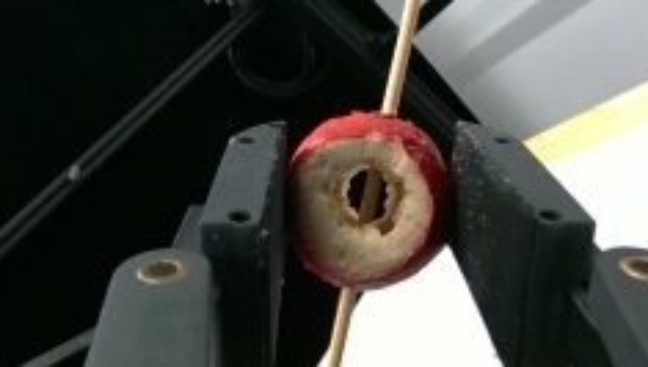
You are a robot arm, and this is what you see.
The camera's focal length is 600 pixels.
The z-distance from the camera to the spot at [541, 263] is 0.08 m.
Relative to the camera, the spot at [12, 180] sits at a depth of 1.28 m.
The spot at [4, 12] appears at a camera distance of 1.33 m.
